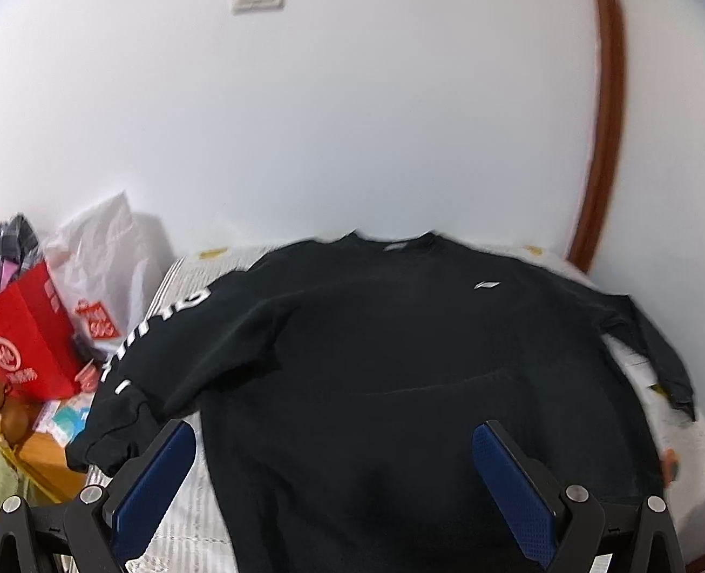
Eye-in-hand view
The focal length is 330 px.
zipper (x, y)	Not in view.
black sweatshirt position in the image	[394, 384]
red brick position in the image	Red brick not found.
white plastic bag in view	1.
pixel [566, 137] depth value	0.643 m.
